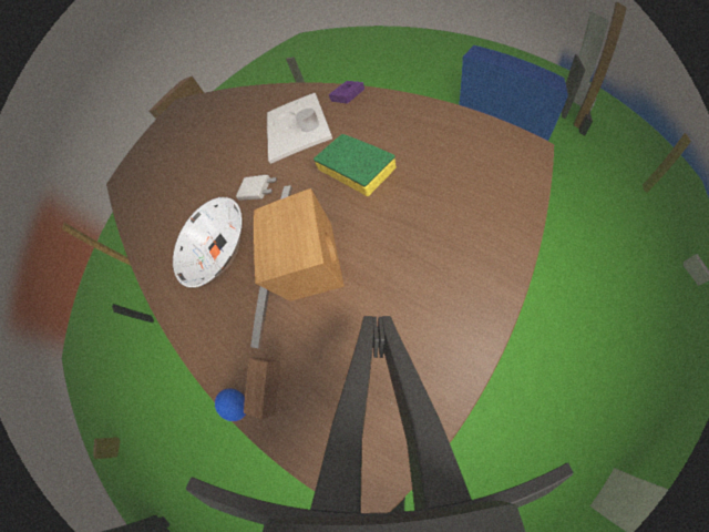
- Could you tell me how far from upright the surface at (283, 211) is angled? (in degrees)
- Approximately 90°.
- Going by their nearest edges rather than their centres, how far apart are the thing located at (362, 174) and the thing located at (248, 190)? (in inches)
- Approximately 2.6 in.
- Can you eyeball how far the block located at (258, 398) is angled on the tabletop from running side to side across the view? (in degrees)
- Approximately 84°.
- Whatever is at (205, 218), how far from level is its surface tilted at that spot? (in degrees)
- Approximately 51°.
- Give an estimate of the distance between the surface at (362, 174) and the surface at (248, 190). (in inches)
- Approximately 7.2 in.
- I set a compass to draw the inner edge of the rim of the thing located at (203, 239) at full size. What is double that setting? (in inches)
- Approximately 5.2 in.
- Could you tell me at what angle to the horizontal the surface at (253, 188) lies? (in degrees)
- Approximately 2°.
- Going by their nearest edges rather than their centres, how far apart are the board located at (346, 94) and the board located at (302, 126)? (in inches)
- Approximately 0.9 in.
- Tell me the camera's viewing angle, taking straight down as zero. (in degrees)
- Approximately 24°.
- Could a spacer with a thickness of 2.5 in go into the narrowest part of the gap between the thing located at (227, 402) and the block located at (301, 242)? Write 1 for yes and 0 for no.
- 1
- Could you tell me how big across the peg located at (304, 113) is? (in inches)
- Approximately 1.4 in.
